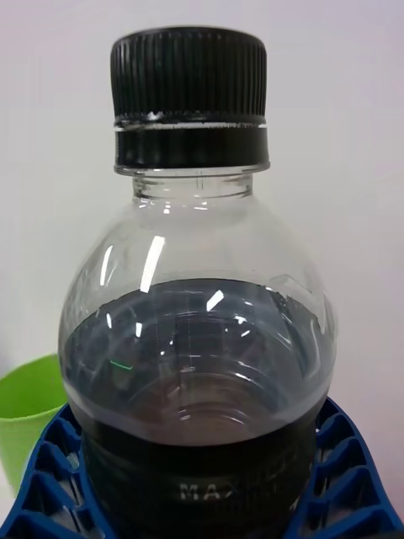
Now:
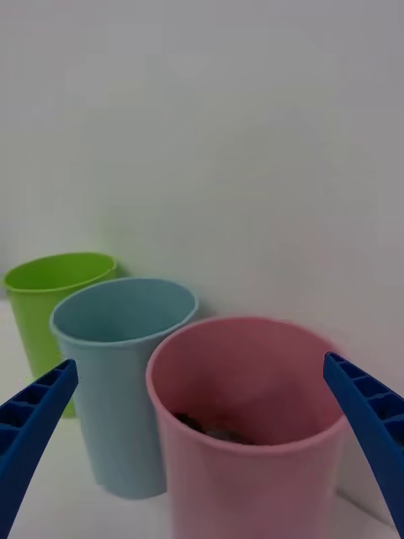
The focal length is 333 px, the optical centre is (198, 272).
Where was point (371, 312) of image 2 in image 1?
out of view
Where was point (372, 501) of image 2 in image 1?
out of view
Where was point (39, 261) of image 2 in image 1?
[26, 367]
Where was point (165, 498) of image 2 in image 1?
out of view
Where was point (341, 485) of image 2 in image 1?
out of view
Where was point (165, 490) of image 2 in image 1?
out of view
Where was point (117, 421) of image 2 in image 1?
out of view
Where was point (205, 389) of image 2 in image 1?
out of view
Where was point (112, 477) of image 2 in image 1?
out of view
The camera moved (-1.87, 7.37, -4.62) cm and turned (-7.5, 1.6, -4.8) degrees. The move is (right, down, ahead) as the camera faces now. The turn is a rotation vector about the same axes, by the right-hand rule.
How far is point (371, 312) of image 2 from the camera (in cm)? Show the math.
In image 1: out of view, so can't triangulate
Estimated depth: about 30.5 cm
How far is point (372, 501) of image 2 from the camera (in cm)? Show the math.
In image 1: out of view, so can't triangulate
Estimated depth: about 36.2 cm
